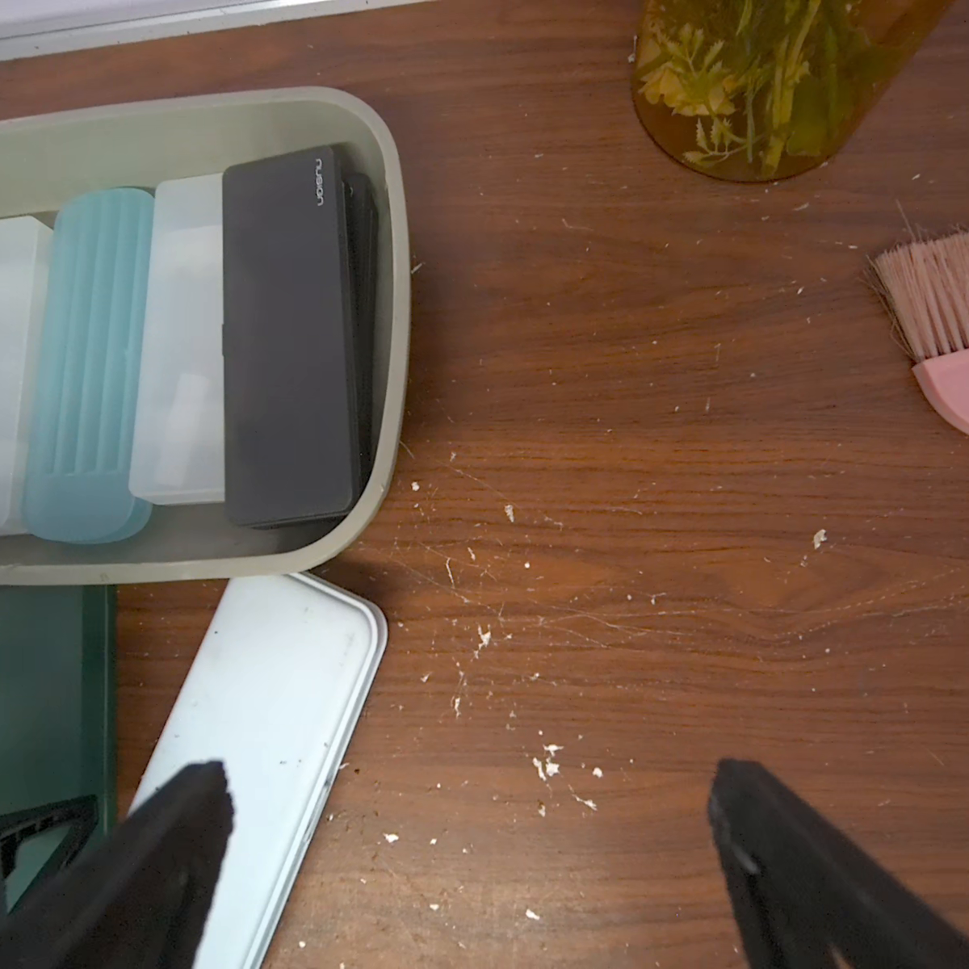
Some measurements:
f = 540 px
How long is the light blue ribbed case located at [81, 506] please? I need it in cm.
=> 22.2 centimetres.
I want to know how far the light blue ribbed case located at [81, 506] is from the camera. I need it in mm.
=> 325 millimetres.
